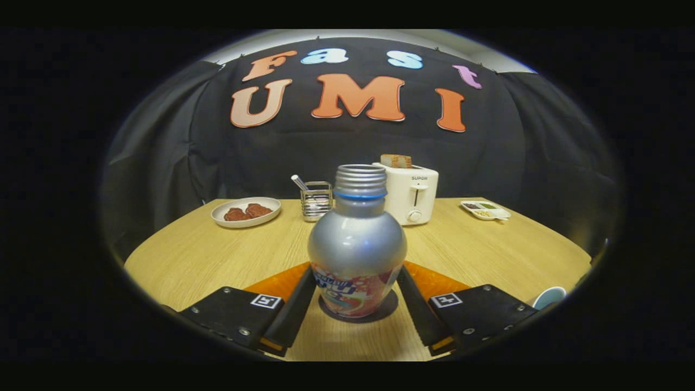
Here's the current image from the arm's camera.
(1) How much farther away does pixel (415,207) sit than pixel (371,267)?
A) 28.3 cm
B) 60.5 cm
Solution: A)
(2) So is pixel (423,283) further from the camera than 20 cm, would you say?
A) Yes
B) No
Solution: B)
(3) Pixel (357,331) further away than pixel (284,276)?
A) No
B) Yes
Solution: B)
(4) In this picture, how far from the camera is pixel (330,260)?
A) 9.8 cm
B) 33.9 cm
C) 18.3 cm
D) 5.3 cm
Solution: A)
(5) Pixel (451,251) is how far from the camera?
A) 29.0 cm
B) 51.3 cm
Solution: A)
(6) Tell me the distance between pixel (357,331) and pixel (330,260).
A) 58.6 cm
B) 12.4 cm
C) 20.8 cm
D) 34.9 cm
Solution: B)
